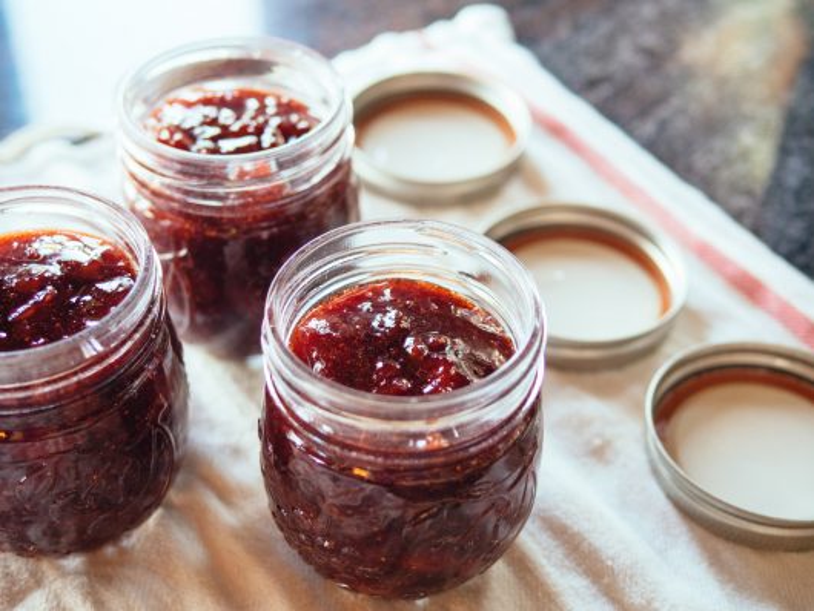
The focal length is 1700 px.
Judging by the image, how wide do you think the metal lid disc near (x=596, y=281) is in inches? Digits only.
2.5
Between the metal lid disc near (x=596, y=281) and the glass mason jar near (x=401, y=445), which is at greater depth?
metal lid disc
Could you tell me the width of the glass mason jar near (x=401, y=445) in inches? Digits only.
2.8
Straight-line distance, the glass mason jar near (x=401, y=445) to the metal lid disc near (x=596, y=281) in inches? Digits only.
6.5
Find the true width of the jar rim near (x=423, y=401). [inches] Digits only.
2.7
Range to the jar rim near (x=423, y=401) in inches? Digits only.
16.3
